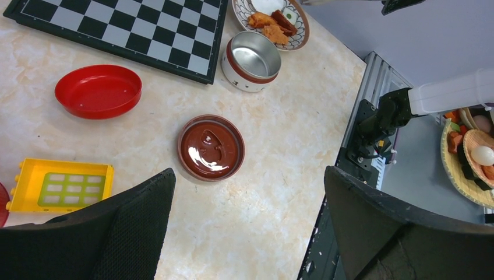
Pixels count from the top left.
**Question:** How much does the wrist need to advance for the fingertips to be even with the red bowl at (x=98, y=90)? Roughly is fine.
**Answer:** That'd be 23 cm.

**Question:** Is the red bowl at (x=98, y=90) leftwards compared to the claw?
**Answer:** yes

**Question:** Is the lid at (x=210, y=141) on the left or right of the gripper as seen in the photo?
**Answer:** Left, no doubt.

**Question:** Along the direction of approach, how far does the lid at (x=210, y=141) lie ahead of the tips? Roughly is fine.
**Answer:** 20 cm forward.

